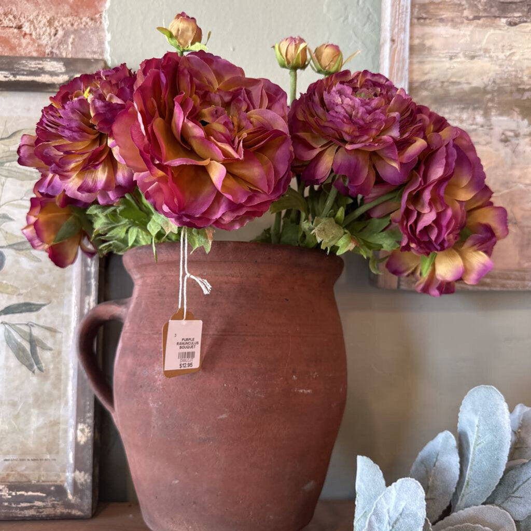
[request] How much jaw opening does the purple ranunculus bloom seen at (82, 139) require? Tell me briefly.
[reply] I'd say 9.5 cm.
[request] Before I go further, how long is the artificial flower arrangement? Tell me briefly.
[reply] About 35.1 cm.
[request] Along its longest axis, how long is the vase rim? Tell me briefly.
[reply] close to 17.1 cm
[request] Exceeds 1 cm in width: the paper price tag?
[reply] Yes.
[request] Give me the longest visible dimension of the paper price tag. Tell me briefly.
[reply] It's 4.8 cm long.
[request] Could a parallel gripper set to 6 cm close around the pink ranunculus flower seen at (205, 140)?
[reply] No.
